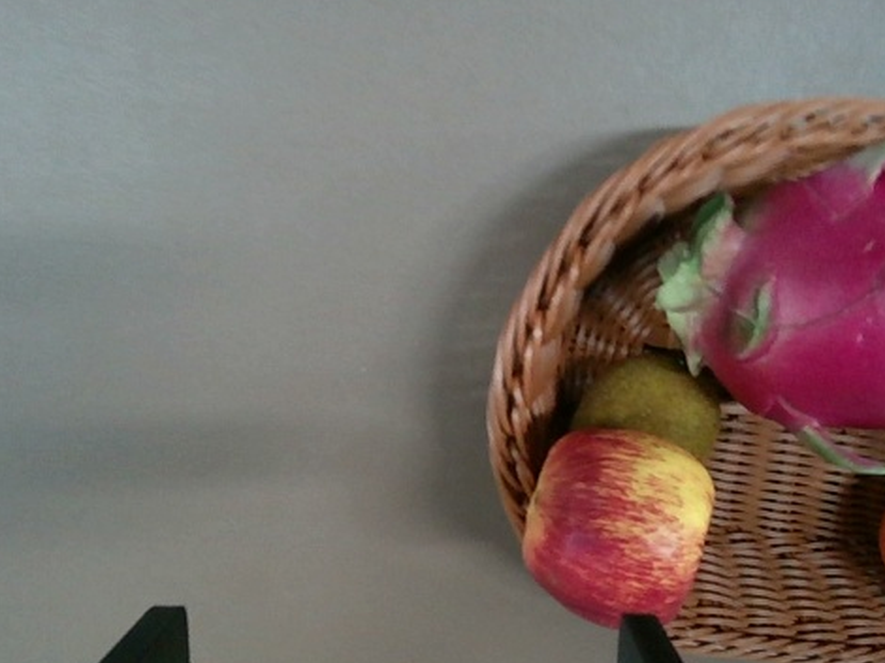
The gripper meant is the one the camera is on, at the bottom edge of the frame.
Q1. Work out how far left or right the apple at (x=618, y=520) is from the claw. In mm, please. Roughly is fine.
A1. right by 67

Q2. In the direction the gripper is pointing, how far off is the apple at (x=618, y=520) in mm? Roughly is fine. Number only.
A2. 81

